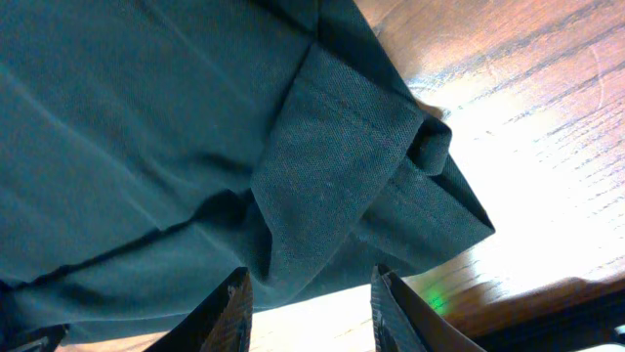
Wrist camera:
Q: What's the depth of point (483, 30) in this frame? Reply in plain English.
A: Depth: 14.0 cm.
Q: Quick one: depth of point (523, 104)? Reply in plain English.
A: 15.1 cm.
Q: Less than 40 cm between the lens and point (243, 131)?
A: yes
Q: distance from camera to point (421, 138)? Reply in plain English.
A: Its depth is about 16.3 cm.
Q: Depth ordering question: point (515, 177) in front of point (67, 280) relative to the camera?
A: yes
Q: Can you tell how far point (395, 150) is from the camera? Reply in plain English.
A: Around 16.0 cm.
